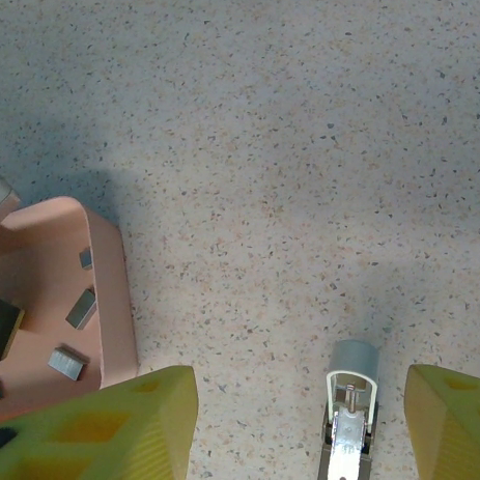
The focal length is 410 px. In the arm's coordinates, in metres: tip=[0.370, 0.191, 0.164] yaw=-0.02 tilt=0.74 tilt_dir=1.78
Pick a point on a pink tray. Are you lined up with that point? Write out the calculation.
Pink tray: pixel (26, 264)
Going straight down, the gripper lands at: (338, 365)
Gap right in the image ≈ -0.232 m
Gap up in the image ≈ 0.064 m
Image right, in the arm's axes = (cos(yaw), sin(yaw)) = (cos(-0.02), sin(-0.02)) = (1.000, -0.020)
Image up, in the arm's axes = (-sin(yaw), cos(yaw)) = (0.020, 1.000)
Move = gap right × image right + gap up × image up = -0.232 × (1.000, -0.020) + 0.064 × (0.020, 1.000) = (-0.231, 0.069) m
Target = tip + move = (0.370, 0.191) + (-0.231, 0.069) = (0.139, 0.260) m
Distance to move = √((-0.231)² + 0.069²) = 0.241 m
Lined up (within 0.02 m)? 0.241 ≥ 0.02, so no
